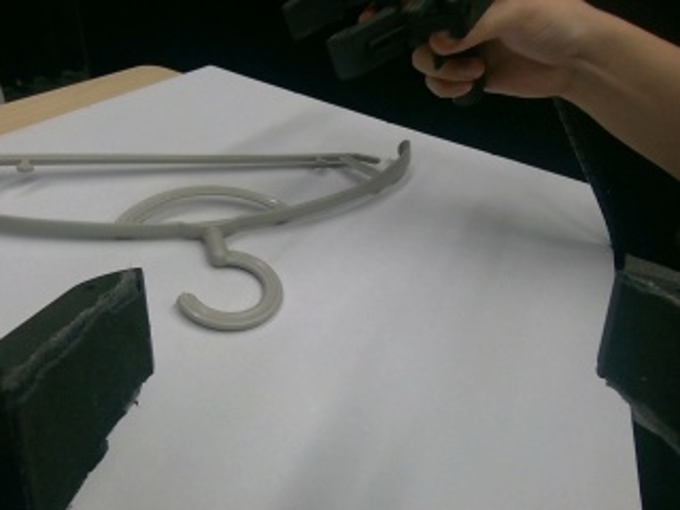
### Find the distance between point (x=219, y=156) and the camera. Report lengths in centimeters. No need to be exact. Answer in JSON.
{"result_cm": 40}

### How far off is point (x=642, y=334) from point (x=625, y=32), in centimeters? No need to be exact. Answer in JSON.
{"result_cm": 33}

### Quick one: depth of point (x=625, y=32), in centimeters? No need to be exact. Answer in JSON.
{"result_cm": 32}

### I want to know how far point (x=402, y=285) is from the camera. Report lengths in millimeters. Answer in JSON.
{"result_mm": 320}

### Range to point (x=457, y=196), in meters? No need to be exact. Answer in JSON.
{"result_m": 0.43}

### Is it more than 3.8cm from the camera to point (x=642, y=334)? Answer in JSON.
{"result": true}

